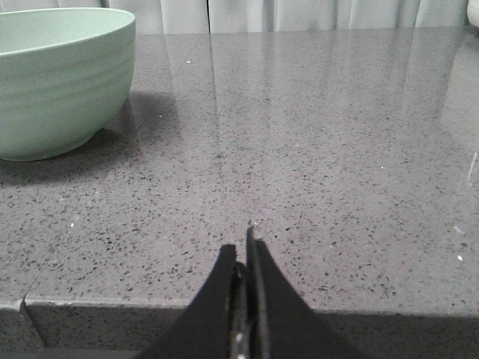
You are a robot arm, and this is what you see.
Query: Approach-axis distance from fingertips to the bowl near x=67, y=59, please.
Result: 14.8 cm
Query: pointing at the bowl near x=67, y=59: required horizontal and vertical move
Result: Left 11.2 cm and up 5.4 cm
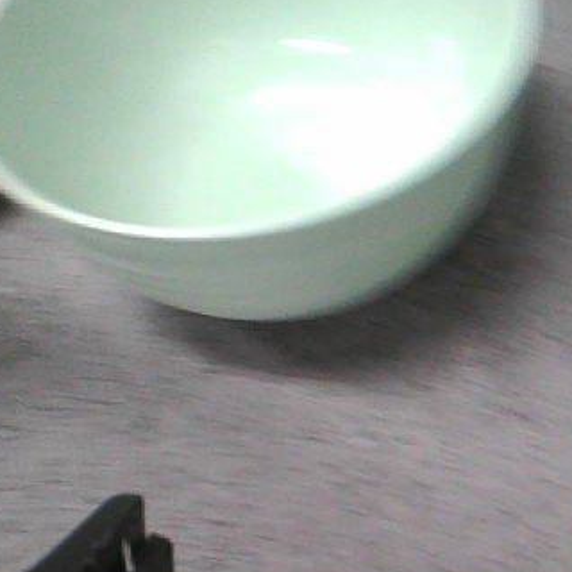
Query: Approach-axis distance from fingertips to the bowl near x=254, y=100, please.
Result: 30.4 cm
Query: pointing at the bowl near x=254, y=100: required horizontal and vertical move
Result: Left 5.0 cm and up 2.1 cm
